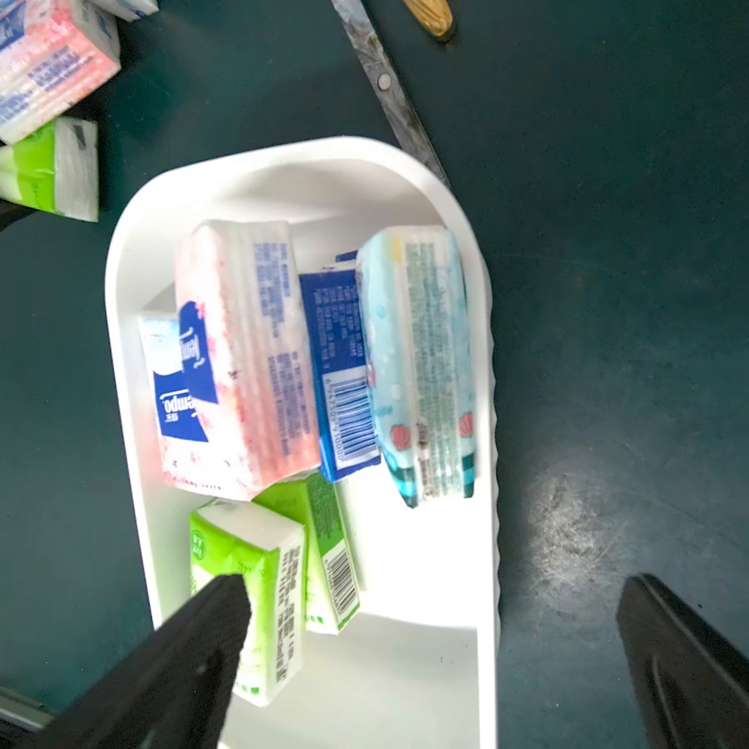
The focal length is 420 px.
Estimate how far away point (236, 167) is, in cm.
15.0
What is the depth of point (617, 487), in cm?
18.6
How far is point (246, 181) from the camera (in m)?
0.15
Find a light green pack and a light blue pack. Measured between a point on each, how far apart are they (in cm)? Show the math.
Light green pack: at (305, 500), depth ≈ 20.7 cm
Light blue pack: at (409, 263), depth ≈ 11.4 cm
Difference in the image plane ≈ 10.3 cm
Depth difference = 20.7 − 11.4 = 9.3 cm
Straight-line distance = √(difference in the image plane² + depth difference²) = √(10.3² + 9.3²) = 13.9 cm
